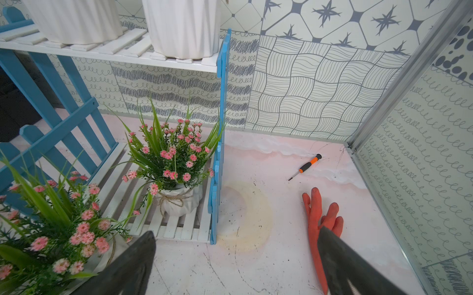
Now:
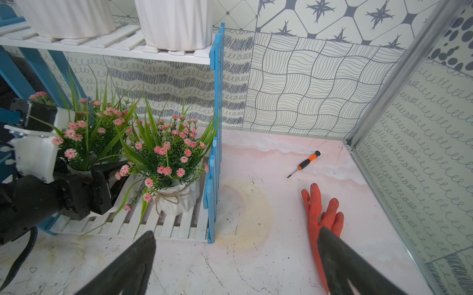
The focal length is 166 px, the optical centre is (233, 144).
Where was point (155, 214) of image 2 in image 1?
[159, 215]
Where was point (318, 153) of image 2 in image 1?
[319, 156]
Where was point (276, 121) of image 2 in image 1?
[278, 123]
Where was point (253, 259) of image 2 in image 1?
[254, 261]
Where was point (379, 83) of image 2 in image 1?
[382, 88]
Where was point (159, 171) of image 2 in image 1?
[165, 174]
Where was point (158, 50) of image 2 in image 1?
[166, 58]
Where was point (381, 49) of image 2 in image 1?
[386, 54]
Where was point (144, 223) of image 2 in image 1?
[148, 223]
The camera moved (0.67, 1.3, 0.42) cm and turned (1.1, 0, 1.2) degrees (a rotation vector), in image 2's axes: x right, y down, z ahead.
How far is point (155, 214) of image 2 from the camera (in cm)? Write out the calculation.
Match in image 1: (159, 215)
Lens distortion: small, but non-square pixels can throw off triangulation
Estimated depth: about 32.2 cm
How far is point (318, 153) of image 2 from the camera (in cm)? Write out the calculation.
Match in image 1: (319, 156)
Lens distortion: small
Without the rotation = (319, 156) rotated by (-1.1, 0, -1.2) degrees = (319, 157)
Disparity in y = 157 - 153 = 4 px, too small to triangulate
Estimated depth: about 49.0 cm
